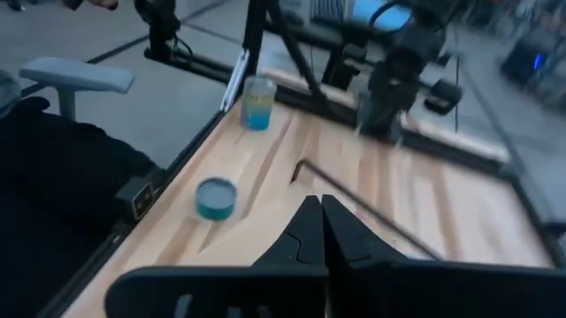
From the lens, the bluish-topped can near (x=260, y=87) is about 601 millimeters away.
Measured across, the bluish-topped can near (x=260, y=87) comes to 66 millimeters.
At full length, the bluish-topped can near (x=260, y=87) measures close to 117 millimeters.
